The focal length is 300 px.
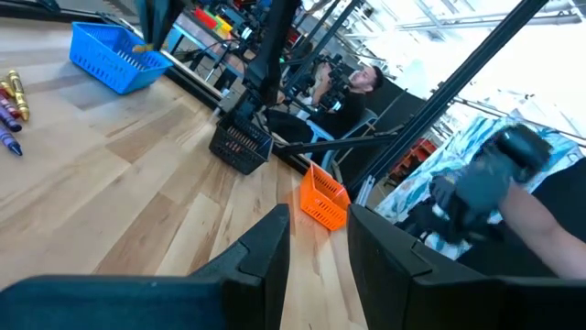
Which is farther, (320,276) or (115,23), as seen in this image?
(115,23)

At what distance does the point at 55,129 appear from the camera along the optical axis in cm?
32.7

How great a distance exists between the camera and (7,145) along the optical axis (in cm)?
27.0

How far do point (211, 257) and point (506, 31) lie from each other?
2.479ft

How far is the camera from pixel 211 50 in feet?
5.626

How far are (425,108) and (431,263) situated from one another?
739 millimetres

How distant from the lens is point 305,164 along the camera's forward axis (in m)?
0.814

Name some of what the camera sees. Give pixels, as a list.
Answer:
- person (352, 87)

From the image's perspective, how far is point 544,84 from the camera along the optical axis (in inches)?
109.07

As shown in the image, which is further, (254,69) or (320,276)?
(254,69)

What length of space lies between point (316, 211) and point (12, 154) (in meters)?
0.467

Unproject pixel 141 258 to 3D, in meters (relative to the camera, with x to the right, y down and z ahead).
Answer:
(-0.145, 0.086, 0.278)

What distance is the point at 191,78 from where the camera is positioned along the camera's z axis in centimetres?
75.0

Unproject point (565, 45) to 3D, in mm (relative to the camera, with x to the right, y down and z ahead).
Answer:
(2496, -1125, 2715)

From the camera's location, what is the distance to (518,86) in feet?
9.549

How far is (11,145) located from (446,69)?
4243 millimetres

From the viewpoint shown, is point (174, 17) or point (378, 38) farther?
point (378, 38)

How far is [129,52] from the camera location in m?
0.580
